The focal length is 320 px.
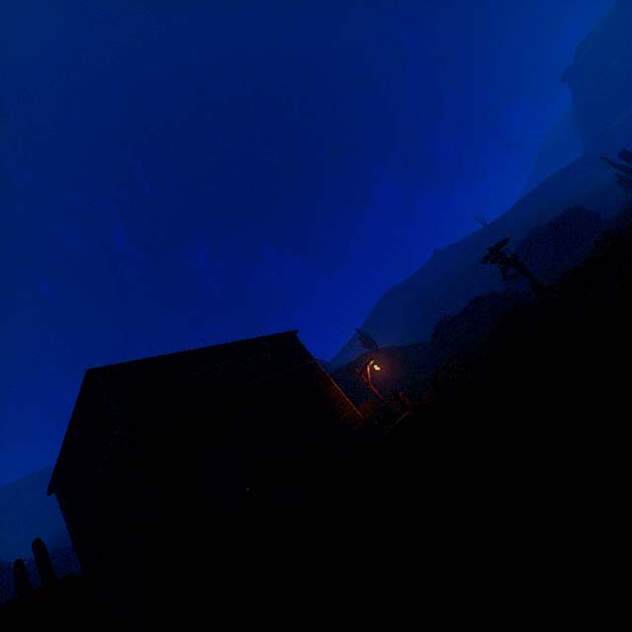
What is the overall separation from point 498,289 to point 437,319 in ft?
41.8

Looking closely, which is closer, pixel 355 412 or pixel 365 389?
pixel 355 412

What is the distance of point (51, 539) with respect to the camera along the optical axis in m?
52.5

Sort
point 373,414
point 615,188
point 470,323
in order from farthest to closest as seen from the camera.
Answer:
point 615,188, point 470,323, point 373,414

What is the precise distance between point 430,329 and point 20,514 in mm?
102018

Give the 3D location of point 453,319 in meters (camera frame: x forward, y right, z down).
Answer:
(31.36, 13.67, 0.34)

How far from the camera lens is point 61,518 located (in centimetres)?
7281

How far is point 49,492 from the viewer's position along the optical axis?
536 inches

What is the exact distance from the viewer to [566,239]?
35.5 m

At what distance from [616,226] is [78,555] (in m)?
42.0

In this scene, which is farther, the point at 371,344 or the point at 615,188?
the point at 615,188

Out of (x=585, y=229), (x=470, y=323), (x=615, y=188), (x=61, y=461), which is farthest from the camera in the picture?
(x=615, y=188)

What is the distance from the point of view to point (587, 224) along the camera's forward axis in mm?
34969

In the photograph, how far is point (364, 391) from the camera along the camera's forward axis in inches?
1260

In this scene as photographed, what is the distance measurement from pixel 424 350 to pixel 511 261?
24235mm

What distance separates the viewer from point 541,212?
59812 mm

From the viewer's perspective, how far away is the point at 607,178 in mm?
69500

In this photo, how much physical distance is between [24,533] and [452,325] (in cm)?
9206

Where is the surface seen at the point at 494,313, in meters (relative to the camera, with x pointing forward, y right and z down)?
(27.11, 15.29, -0.21)

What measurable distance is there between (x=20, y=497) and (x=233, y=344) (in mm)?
105533

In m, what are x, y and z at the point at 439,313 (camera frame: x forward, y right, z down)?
(64.44, 25.27, -0.50)

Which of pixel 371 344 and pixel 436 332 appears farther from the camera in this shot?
pixel 371 344

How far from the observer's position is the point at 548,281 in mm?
26000
